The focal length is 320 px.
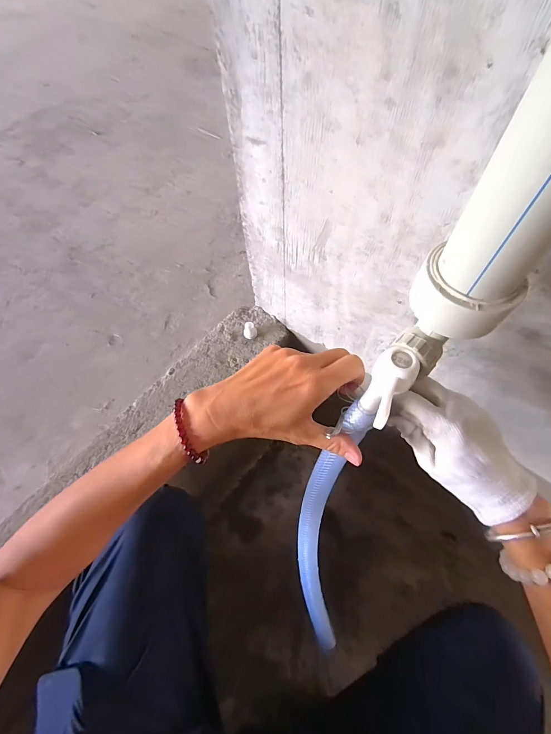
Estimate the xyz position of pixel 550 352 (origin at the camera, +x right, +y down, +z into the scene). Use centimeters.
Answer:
(25.7, -1.4, 30.0)

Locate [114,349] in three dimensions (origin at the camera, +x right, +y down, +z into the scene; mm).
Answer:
(-481, -54, 967)

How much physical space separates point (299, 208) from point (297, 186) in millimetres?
25

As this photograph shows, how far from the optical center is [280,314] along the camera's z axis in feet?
1.879

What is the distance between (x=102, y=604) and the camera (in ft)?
1.179

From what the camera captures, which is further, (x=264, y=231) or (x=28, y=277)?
(x=28, y=277)

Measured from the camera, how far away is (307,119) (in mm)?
290

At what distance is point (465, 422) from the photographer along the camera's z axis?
0.818 feet

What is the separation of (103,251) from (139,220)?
0.208 m

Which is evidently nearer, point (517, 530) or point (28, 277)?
point (517, 530)

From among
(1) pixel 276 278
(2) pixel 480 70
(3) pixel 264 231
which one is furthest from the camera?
(1) pixel 276 278

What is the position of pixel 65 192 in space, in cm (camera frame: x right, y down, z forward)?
(-82.7, -68.6, 126.6)

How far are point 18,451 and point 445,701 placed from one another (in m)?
0.961

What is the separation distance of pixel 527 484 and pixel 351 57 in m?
0.352

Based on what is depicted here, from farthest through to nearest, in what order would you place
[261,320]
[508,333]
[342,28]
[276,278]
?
1. [261,320]
2. [276,278]
3. [508,333]
4. [342,28]

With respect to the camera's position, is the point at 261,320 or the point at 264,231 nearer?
the point at 264,231

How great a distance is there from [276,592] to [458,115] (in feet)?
2.664

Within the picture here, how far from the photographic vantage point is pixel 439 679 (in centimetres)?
41.4

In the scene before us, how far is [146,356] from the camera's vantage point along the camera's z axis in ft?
3.110

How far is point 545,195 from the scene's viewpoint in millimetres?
143

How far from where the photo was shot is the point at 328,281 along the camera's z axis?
425 millimetres

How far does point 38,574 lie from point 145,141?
194.4 cm

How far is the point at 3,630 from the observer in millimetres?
226
